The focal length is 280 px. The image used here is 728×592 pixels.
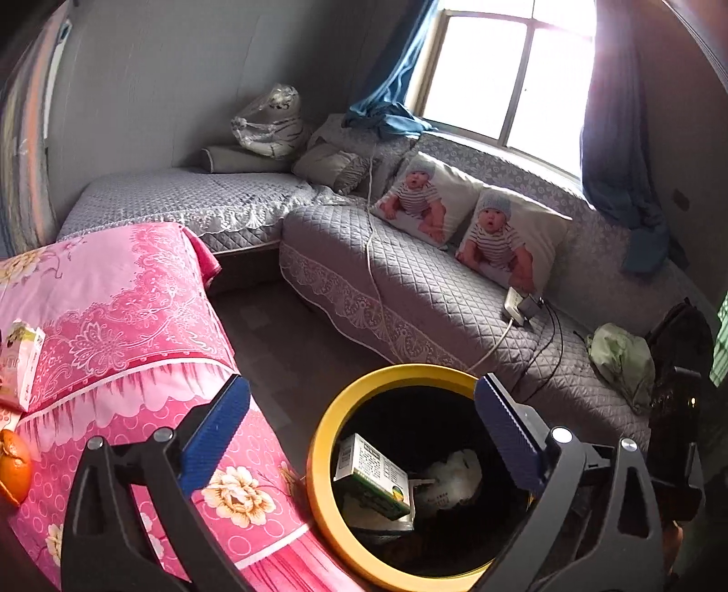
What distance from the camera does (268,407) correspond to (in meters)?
0.798

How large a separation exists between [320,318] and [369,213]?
0.505 meters

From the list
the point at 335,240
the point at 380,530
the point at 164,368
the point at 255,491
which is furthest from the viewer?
the point at 335,240

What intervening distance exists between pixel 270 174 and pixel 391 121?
2.610 feet

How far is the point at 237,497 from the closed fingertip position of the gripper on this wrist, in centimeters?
13.4

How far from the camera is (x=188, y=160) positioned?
1402 millimetres

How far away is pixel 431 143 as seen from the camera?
1.315m

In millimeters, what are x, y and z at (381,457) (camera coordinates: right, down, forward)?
(20, 181, 277)

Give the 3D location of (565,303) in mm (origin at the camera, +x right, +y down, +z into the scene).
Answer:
(833, 29, 941)

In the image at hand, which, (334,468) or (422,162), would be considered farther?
(422,162)

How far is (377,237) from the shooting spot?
95.8 centimetres

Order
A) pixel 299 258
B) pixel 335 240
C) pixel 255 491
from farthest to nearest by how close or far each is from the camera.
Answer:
pixel 299 258
pixel 335 240
pixel 255 491

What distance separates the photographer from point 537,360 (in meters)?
0.595

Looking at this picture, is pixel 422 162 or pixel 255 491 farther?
pixel 422 162

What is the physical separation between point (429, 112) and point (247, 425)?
2.182 meters

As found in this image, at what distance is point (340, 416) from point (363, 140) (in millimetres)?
1622

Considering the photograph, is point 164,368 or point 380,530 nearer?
point 164,368

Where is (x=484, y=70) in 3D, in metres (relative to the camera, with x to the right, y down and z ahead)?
(0.827, -1.554, 1.316)

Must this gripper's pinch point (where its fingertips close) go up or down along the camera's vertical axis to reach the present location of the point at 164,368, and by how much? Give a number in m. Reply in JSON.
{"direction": "down", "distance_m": 0.030}

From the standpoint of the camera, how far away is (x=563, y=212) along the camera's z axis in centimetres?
95.0

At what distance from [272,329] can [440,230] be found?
0.787 m

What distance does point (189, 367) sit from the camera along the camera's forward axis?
219mm

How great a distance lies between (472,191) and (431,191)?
177mm

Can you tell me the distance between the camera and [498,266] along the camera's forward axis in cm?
94.4

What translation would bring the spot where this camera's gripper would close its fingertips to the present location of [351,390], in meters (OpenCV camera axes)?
(-0.012, 0.062, 0.148)

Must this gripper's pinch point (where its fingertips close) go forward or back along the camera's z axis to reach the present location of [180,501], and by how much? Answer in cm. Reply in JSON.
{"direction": "back", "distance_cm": 9.1}

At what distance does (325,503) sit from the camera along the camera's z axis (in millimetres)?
173
